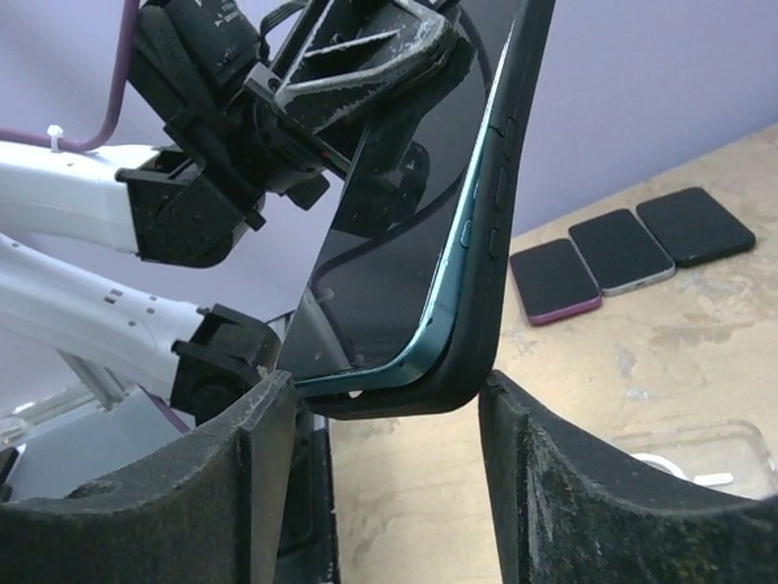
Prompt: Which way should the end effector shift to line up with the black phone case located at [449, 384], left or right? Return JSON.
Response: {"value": "right"}

